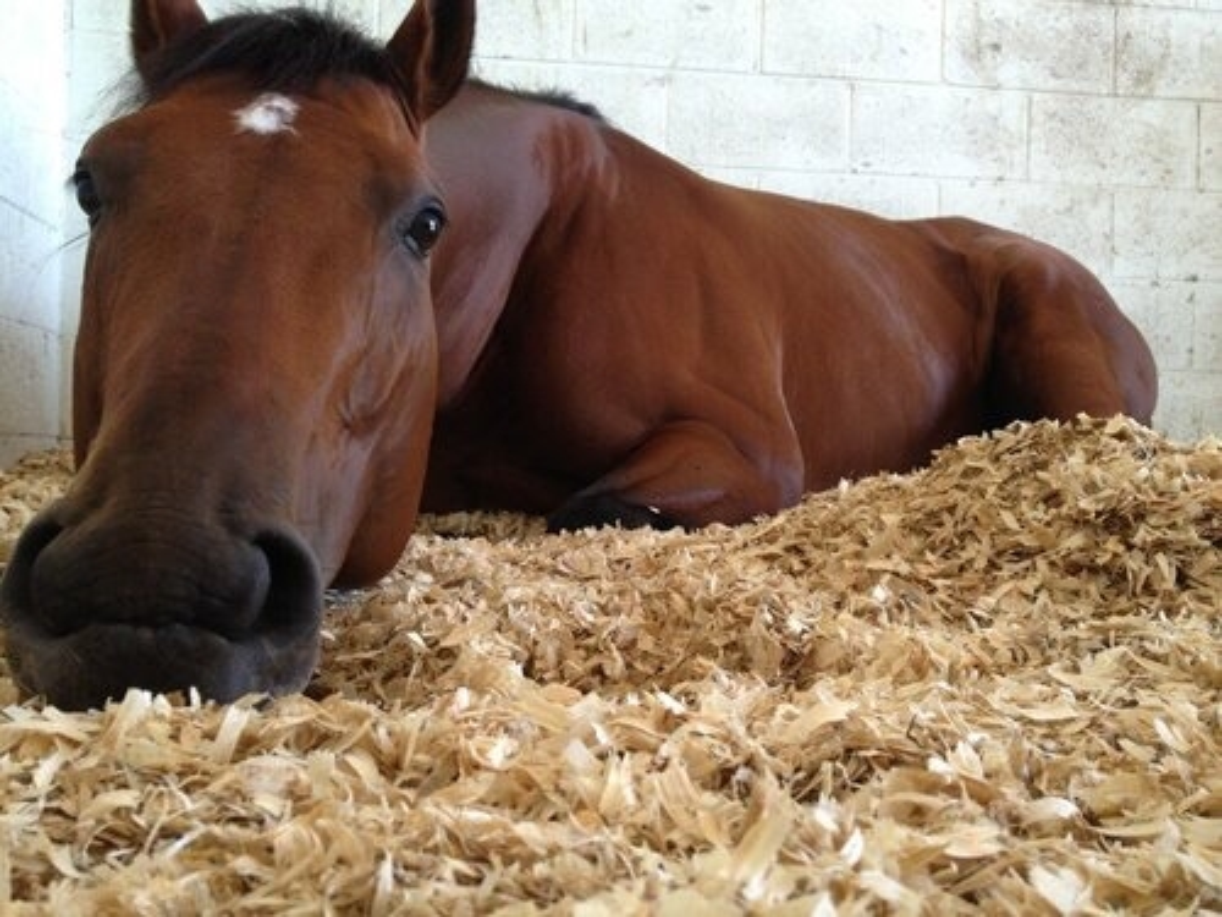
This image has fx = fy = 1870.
I'm curious how wide the brown horse at <724, 333> is. (Unit: metres)
Roughly 0.63 metres
